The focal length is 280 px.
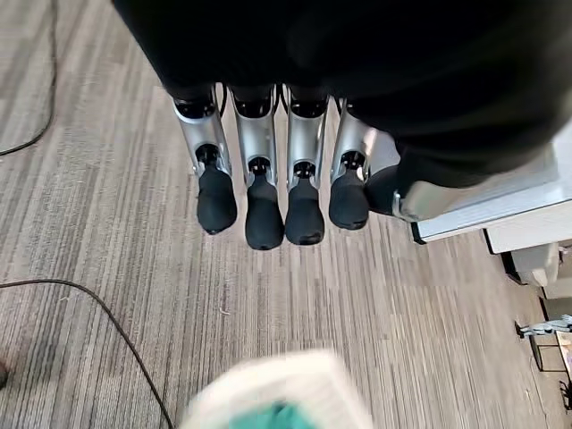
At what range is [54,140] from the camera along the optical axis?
2.024 ft

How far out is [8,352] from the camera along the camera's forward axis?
48.5 centimetres

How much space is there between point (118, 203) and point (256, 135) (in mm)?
686

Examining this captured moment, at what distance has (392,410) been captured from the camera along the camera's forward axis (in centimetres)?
117.4

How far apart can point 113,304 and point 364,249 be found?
1.07m

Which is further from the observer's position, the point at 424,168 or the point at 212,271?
the point at 212,271

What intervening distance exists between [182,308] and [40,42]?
711mm

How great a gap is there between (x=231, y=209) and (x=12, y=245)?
651mm

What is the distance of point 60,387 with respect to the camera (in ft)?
1.70

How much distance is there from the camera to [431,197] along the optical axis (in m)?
0.08

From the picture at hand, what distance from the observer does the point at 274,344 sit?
2.823 feet

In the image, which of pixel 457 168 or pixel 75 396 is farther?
pixel 75 396

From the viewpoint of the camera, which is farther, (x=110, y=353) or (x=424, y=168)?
(x=110, y=353)

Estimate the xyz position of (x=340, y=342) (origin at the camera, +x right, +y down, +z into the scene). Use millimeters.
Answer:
(185, 424, 1066)

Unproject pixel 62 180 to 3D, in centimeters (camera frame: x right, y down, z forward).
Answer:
(-49.8, -11.0, 60.8)

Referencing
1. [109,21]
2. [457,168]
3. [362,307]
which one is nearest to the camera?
[457,168]

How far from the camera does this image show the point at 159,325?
661mm

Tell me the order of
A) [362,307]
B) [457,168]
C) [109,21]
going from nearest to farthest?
[457,168] < [109,21] < [362,307]

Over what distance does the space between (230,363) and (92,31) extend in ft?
3.12

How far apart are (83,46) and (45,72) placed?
0.447 ft

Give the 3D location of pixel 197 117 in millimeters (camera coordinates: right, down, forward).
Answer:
(-35, -43, 104)

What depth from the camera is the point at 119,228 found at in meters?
0.66

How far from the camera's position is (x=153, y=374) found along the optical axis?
0.62m
